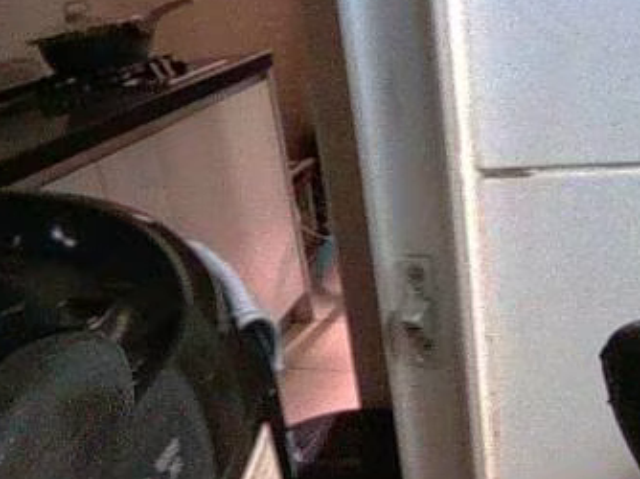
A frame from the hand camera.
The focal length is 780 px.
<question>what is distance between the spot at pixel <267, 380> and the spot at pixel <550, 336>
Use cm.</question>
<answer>roughly 14.2 centimeters</answer>
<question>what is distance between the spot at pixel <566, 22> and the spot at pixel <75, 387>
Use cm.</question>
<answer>roughly 28.8 centimeters</answer>
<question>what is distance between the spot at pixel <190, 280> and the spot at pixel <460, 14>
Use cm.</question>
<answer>roughly 15.7 centimeters</answer>
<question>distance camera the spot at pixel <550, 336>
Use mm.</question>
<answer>I'd estimate 378 millimeters.</answer>
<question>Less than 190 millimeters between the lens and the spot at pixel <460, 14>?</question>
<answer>no</answer>
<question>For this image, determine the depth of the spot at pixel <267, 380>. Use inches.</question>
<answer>13.3 inches, roughly.</answer>
